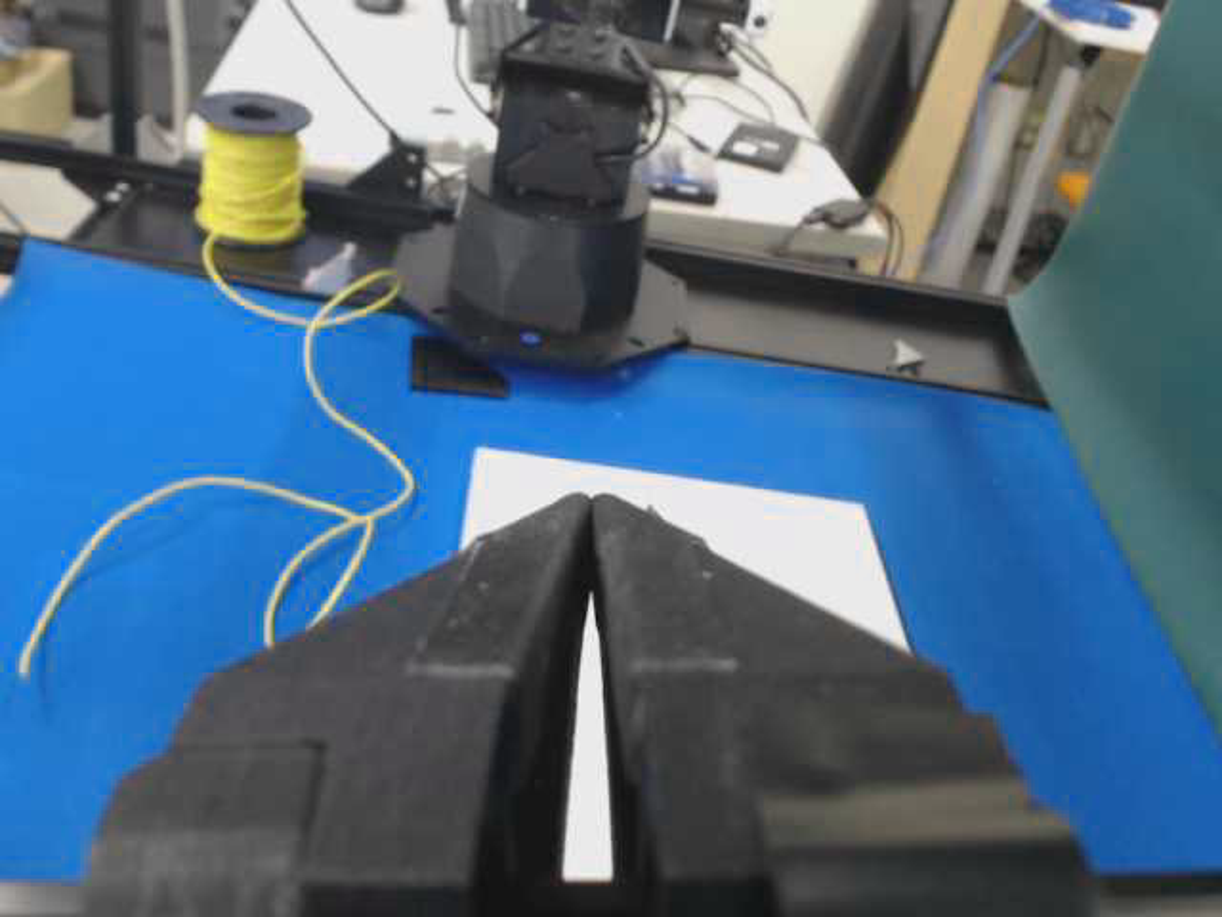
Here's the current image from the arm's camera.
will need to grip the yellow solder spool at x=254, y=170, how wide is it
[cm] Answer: Roughly 6.4 cm.
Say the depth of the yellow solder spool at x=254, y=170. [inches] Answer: Roughly 31.0 in.
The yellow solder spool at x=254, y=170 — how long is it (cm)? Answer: Roughly 10.2 cm.
